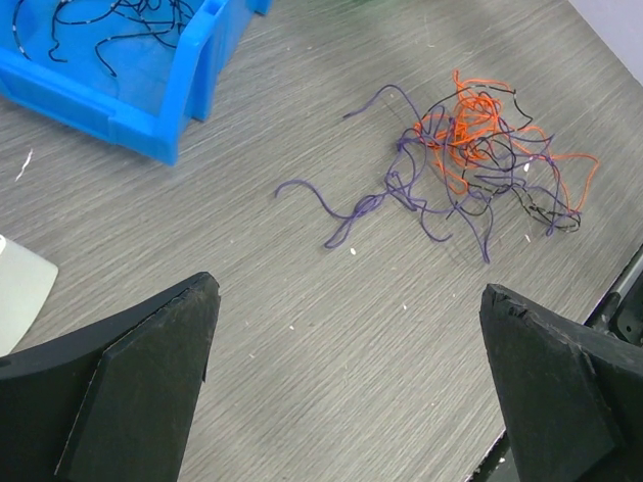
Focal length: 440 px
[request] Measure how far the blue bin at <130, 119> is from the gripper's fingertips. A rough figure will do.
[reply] About 8 in
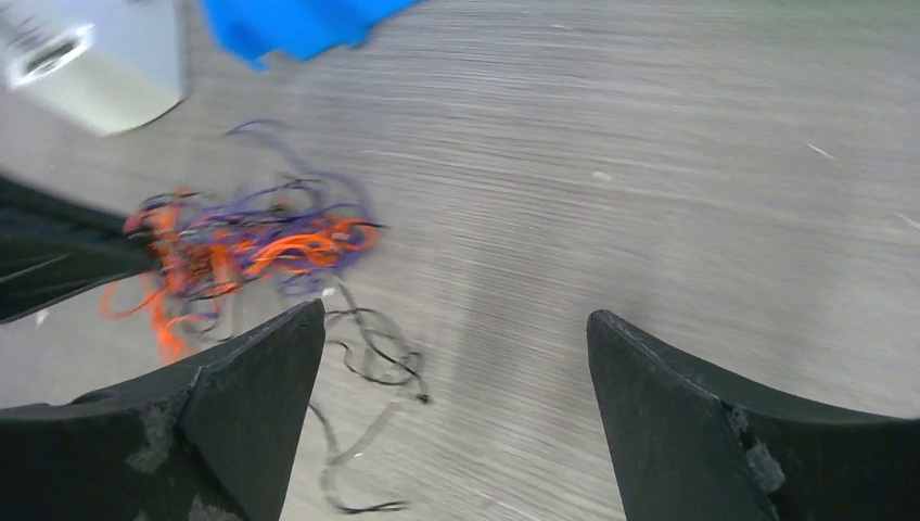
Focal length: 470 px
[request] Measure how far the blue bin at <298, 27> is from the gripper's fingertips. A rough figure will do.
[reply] About 9 in
